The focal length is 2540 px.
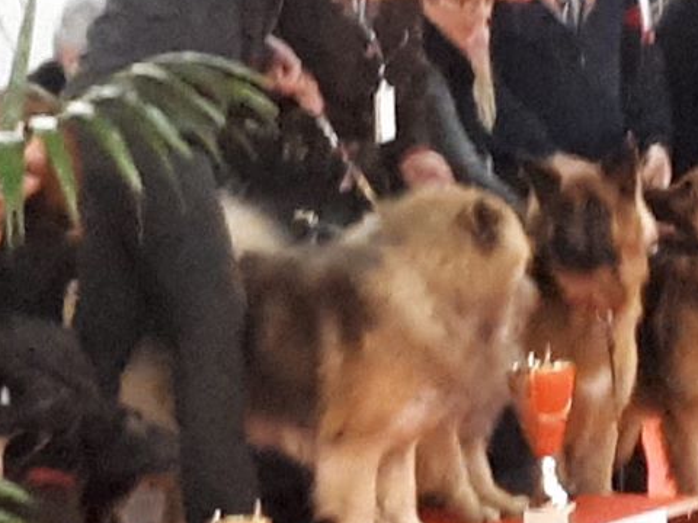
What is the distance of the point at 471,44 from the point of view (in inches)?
225

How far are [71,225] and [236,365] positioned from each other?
40cm

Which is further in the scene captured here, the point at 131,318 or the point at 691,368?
the point at 691,368

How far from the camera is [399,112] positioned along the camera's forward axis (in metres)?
5.41

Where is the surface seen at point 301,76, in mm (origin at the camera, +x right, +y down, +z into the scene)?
(-95, -372, 5084)

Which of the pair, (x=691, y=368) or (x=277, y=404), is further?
(x=691, y=368)

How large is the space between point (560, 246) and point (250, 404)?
933 mm

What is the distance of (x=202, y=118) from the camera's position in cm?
459

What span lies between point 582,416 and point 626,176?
1.87 ft

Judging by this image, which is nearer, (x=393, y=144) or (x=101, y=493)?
(x=101, y=493)

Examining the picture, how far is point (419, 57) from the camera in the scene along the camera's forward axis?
5401 millimetres

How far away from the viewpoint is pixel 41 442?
410cm

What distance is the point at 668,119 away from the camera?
6.10 m

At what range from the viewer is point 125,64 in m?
4.58

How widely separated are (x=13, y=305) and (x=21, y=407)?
355 mm

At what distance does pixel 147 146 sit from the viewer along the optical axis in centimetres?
453

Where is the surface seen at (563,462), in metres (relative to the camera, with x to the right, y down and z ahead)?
(0.48, 0.45, 5.70)

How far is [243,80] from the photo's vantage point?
4485 millimetres

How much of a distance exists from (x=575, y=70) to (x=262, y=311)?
1.37 meters

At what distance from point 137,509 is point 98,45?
3.93 feet

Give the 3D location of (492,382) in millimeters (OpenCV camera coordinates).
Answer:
(284, 240, 5042)
